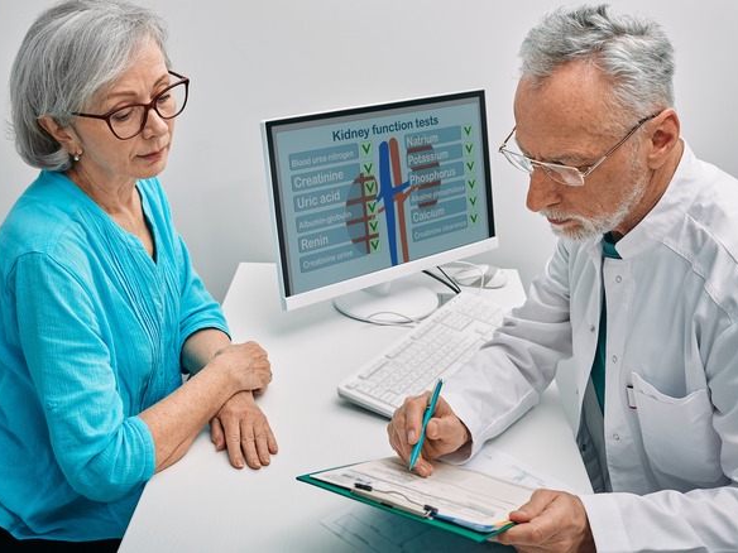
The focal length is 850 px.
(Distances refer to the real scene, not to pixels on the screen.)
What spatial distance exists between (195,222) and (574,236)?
47.0 inches

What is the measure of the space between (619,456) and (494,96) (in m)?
1.04

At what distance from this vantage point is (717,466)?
127 cm

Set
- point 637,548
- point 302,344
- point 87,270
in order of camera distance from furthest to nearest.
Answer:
point 302,344 → point 87,270 → point 637,548

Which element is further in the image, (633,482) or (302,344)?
(302,344)

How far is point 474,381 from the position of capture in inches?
57.2

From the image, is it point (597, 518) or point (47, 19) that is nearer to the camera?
point (597, 518)

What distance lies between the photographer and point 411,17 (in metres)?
2.03

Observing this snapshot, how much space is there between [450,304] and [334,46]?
2.34 feet

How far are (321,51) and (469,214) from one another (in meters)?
0.54

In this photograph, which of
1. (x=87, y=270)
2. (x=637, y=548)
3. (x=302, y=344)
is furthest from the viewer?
(x=302, y=344)

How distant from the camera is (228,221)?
88.0 inches

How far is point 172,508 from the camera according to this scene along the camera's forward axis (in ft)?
4.05

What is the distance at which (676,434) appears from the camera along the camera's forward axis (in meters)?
1.26

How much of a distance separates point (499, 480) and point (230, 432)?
1.43 feet

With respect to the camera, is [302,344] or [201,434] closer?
[201,434]

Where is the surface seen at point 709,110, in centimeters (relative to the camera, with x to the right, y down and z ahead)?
(81, -40, 207)

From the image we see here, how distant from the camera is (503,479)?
1285mm

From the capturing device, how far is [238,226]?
224cm

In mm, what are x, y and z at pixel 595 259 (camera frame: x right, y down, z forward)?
(372, -28, 1415)

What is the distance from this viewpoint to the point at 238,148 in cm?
216

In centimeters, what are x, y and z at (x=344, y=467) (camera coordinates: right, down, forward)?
(-4, 27, 121)

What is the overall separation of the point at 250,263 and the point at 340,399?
74 cm
